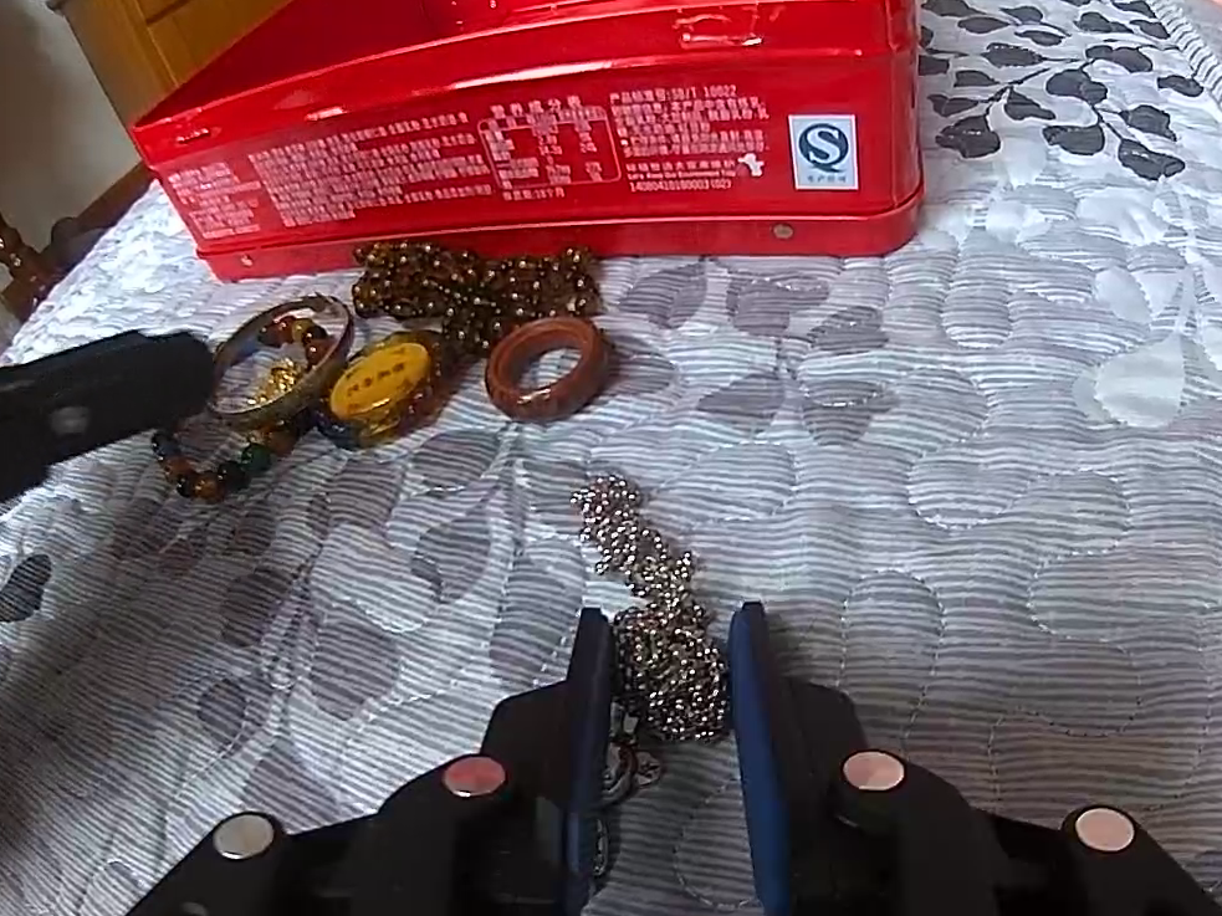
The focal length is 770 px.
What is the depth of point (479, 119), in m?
0.173
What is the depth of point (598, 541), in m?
0.144
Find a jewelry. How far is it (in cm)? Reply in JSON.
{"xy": [528, 342], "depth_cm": 17.8}
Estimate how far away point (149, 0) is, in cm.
105.4
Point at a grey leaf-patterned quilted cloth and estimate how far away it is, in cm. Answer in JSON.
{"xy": [1136, 487], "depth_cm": 12.8}
